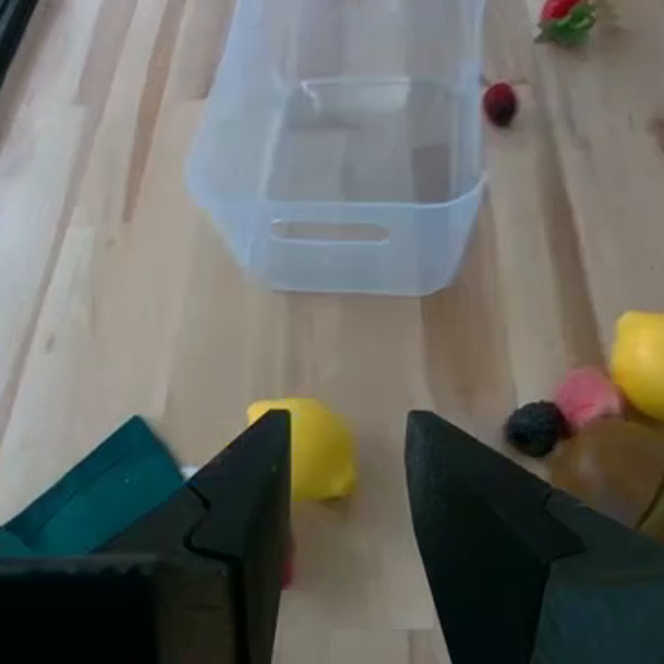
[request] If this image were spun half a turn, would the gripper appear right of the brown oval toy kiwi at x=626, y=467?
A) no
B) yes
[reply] B
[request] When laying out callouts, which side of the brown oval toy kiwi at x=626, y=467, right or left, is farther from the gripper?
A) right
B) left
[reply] A
